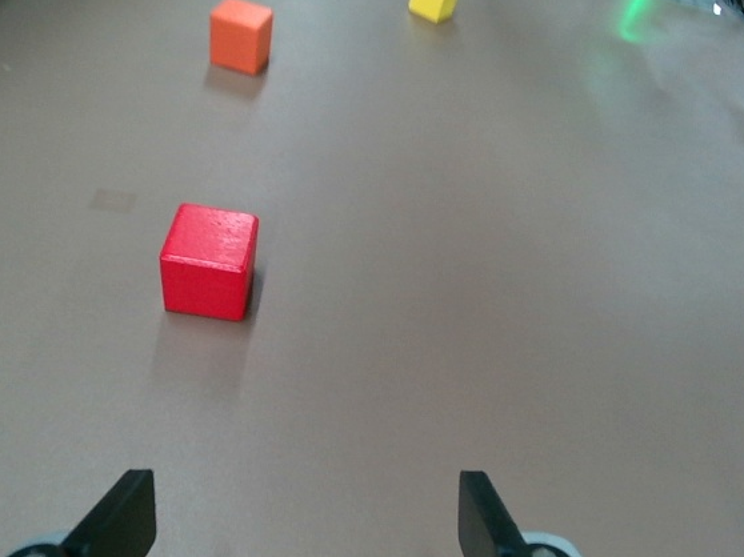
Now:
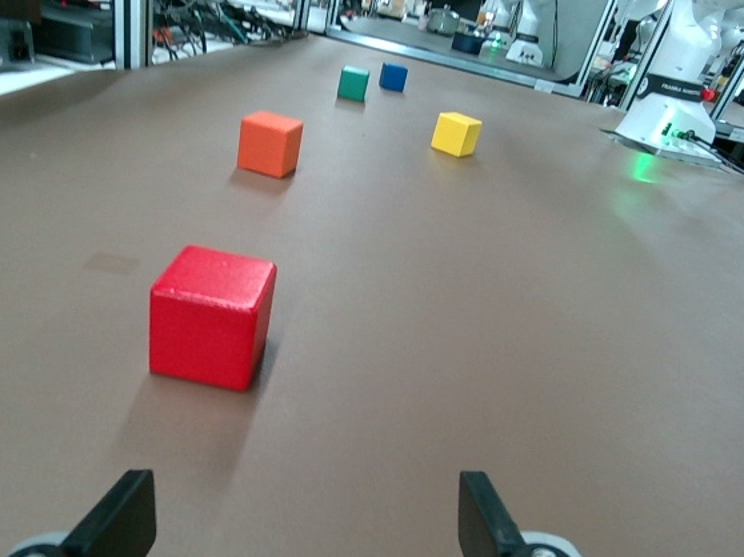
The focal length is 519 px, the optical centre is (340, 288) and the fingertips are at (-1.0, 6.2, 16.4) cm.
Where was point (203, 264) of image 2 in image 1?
[197, 226]
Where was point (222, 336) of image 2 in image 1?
[218, 287]
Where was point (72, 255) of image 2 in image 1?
[76, 195]
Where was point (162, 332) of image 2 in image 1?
[171, 287]
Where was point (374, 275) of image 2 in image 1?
[345, 190]
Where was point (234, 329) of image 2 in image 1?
[228, 283]
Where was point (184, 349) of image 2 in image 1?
[190, 296]
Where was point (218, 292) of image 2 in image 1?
[212, 255]
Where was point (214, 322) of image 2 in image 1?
[212, 278]
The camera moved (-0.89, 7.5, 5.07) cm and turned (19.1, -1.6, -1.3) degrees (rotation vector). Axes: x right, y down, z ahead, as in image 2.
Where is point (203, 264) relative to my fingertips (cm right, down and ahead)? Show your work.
In image 1: (197, 226)
Lens distortion: small
Without the rotation = (197, 226) rotated by (-19.1, 1.6, 1.3) degrees = (210, 398)
Parallax in y = 398 − 264 = 134 px
Pixels from centre = 398 − 288 = 110 px
Depth = (focal length × move down − pixels from centre × move ahead) / parallax = (519 × 7.5 − 110 × 5.07) / 134 = (3892.5 − 557.7) / 134 = 3334.8 / 134 = 24.9 cm
Right of the camera = (x − centre x) × depth / focal length = (203 − 340) × 24.9 / 519 = -6.6 cm
Down from the camera = (y − centre y) × depth / focal length = (264 − 288) × 24.9 / 519 = -1.2 cm
Offset = (right, down, depth) − fingertips = (-6.6, -1.2, 24.9) − (-1.0, 6.2, 16.4) = (-5.6, -7.4, 8.5) cm
If I closed now, would that point be between the fingertips? no
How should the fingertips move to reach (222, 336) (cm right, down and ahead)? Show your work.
In image 1: (218, 287)
Lens distortion: small
Without the rotation = (218, 287) rotated by (-19.1, 1.6, 1.3) degrees = (225, 463)
Parallax in y = 463 − 336 = 127 px
Pixels from centre = 463 − 288 = 175 px
Depth = (focal length × move down − pixels from centre × move ahead) / parallax = (519 × 7.5 − 175 × 5.07) / 127 = (3892.5 − 887.25) / 127 = 3005.25 / 127 = 23.7 cm
Right of the camera = (x − centre x) × depth / focal length = (222 − 340) × 23.7 / 519 = -5.4 cm
Down from the camera = (y − centre y) × depth / focal length = (336 − 288) × 23.7 / 519 = 2.2 cm
Offset = (right, down, depth) − fingertips = (-5.4, 2.2, 23.7) − (-1.0, 6.2, 16.4) = (-4.4, -4.0, 7.3) cm
If I closed now, would that point be between the fingertips? no
